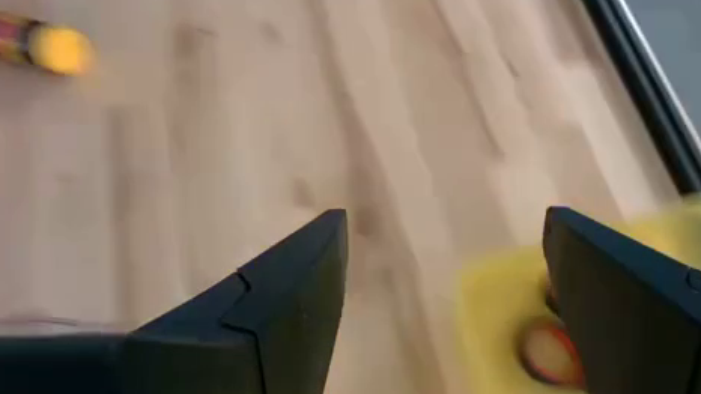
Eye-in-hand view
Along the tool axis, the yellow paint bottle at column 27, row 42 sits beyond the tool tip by 25 cm.
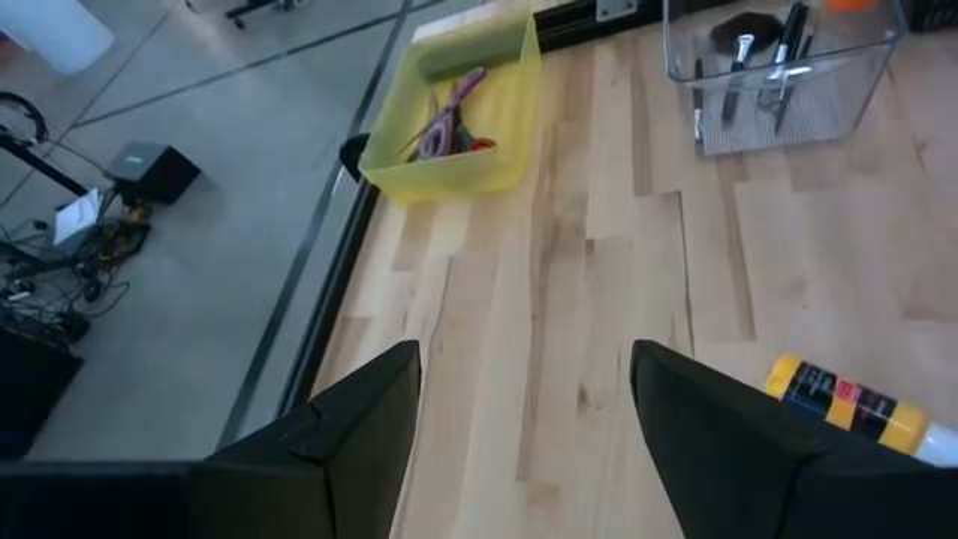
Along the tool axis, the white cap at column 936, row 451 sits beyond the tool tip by 12 cm.
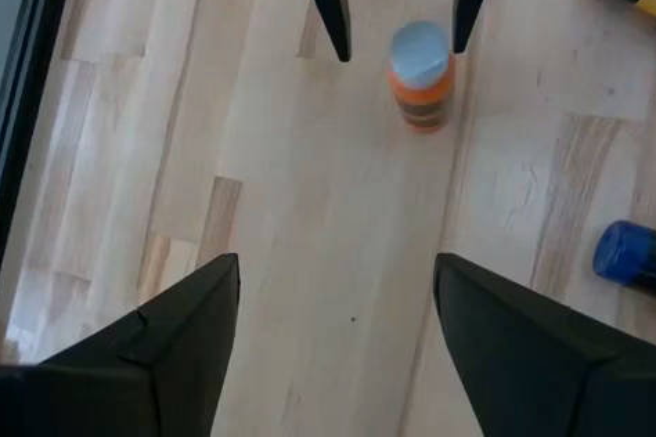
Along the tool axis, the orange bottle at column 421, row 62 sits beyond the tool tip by 11 cm.
